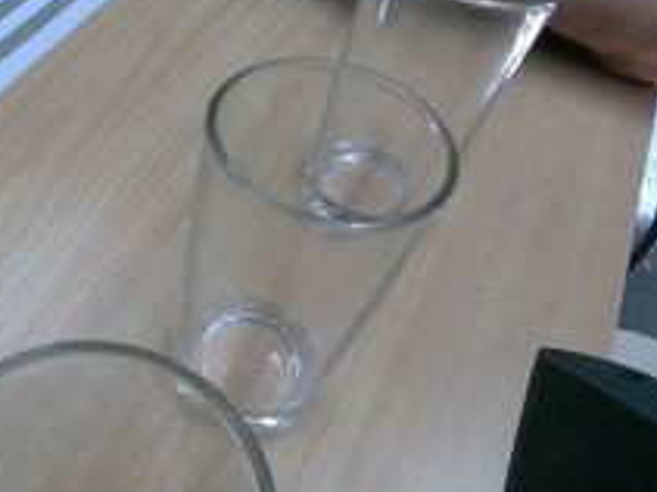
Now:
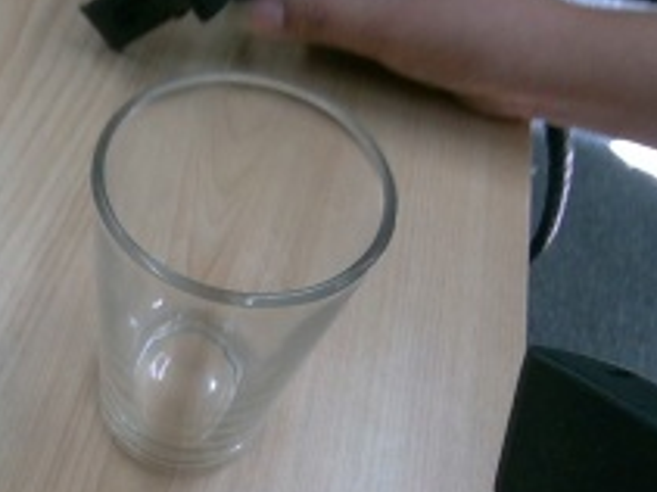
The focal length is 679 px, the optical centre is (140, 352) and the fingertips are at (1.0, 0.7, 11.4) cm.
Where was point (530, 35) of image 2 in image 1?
out of view
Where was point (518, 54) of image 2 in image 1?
[654, 16]
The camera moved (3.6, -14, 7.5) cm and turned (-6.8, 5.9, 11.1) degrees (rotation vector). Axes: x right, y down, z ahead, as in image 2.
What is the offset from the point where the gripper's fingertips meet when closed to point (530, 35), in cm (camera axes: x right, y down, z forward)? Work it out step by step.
Match in image 1: out of view, so can't triangulate
Depth ≈ 26.7 cm
Right of the camera ≈ 15.5 cm
Down from the camera ≈ -12.6 cm
From the fingertips = (right, down, depth) - fingertips = (15.5, -12.6, 26.7) - (1.0, 0.7, 11.4) = (14.5, -13.3, 15.3) cm
Between the fingers? no
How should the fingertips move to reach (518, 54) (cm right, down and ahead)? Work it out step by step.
Match in image 1: (654, 16)
Lens distortion: small
Corrected for the turn = (654, 16) rotated by (6.8, -5.9, -11.1) degrees = (505, -154)
Disparity in y = -154 - 54 = -208 px
Pixels from centre = -154 - 352 = -506 px
Depth = (focal length * move down - pixels from centre * move ahead) / disparity = (679 * (-14) - (-506) * 7.5) / (-208) = (-9506 - (-3795)) / (-208) = -5711 / (-208) = 27.5 cm
Right of the camera ≈ 15.5 cm
Down from the camera ≈ -12.2 cm
From the fingertips = (right, down, depth) - fingertips = (15.5, -12.2, 27.5) - (1.0, 0.7, 11.4) = (14.5, -12.9, 16.1) cm
Between the fingers? no
